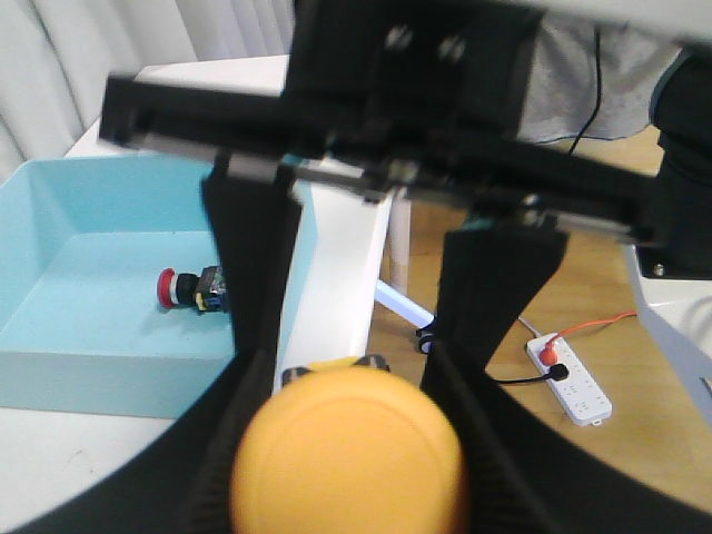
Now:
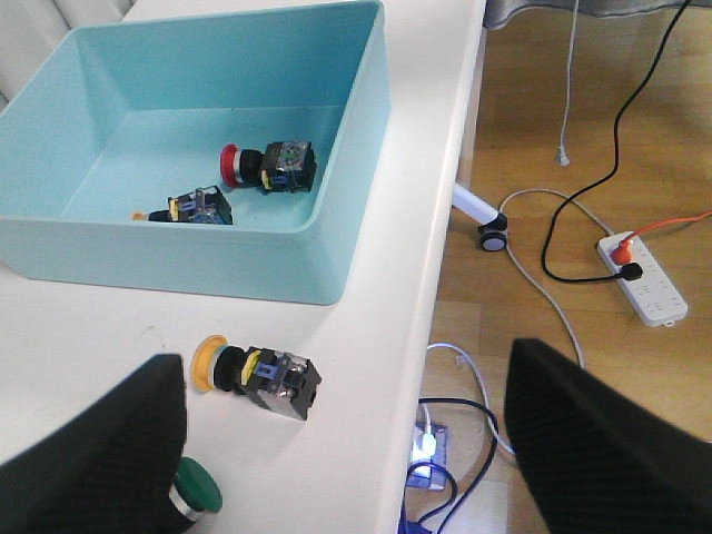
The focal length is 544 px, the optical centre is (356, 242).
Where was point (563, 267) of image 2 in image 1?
[497, 369]
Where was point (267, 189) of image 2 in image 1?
[201, 310]
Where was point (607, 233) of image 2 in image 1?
[535, 334]
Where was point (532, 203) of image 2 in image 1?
hidden
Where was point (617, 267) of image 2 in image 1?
[546, 368]
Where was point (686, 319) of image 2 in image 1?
[612, 418]
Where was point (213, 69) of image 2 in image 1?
[156, 199]
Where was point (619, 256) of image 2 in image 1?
[546, 357]
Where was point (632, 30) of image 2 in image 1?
hidden
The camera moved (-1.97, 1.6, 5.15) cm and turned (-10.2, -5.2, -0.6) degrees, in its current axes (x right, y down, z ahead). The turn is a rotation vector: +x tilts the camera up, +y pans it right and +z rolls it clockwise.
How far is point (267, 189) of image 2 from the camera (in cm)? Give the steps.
In image 1: (201, 310)
Lens distortion: small
With the camera's turn undone = (201, 310) rotated by (10.2, 5.2, 0.6) degrees = (254, 211)
Parallax in y = 211 - 189 = 22 px
Pixels from centre = 211 - 242 = -31 px
Depth = (focal length * move down - pixels from centre * move ahead) / parallax = (544 * 1.6 - (-31) * 5.15) / 22 = (870.4 - (-159.65)) / 22 = 1030.05 / 22 = 46.8 cm
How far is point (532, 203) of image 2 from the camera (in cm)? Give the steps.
In image 1: hidden, so can't triangulate
Estimated depth ~ 138.2 cm
